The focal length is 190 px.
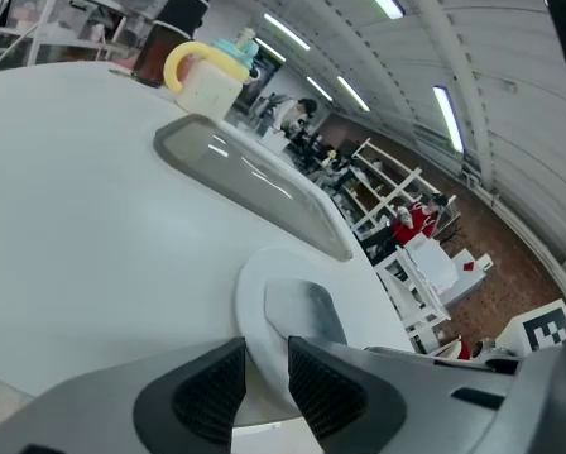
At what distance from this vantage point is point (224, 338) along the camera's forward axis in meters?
0.10

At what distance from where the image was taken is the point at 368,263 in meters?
0.44

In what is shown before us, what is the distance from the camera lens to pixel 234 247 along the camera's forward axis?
16.8 centimetres

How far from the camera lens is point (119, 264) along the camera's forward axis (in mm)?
88

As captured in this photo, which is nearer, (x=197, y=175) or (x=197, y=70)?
(x=197, y=175)

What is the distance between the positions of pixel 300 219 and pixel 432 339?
378.0 cm

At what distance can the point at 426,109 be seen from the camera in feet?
9.57

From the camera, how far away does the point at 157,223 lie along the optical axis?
0.414 ft

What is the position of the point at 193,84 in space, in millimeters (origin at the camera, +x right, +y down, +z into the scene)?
(-168, -285, 308)

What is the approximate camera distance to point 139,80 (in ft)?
1.01

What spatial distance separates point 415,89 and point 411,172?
1.58m

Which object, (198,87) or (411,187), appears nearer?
(198,87)

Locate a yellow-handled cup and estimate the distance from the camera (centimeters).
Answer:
[195, 73], 30.1 centimeters

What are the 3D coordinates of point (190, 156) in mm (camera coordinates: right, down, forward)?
(-115, -91, 220)

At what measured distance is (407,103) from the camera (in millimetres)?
3250

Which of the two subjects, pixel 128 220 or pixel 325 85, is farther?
pixel 325 85

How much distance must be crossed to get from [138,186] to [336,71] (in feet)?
20.08

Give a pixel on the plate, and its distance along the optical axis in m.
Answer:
[250,295], 0.133 m

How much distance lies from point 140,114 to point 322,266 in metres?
0.34
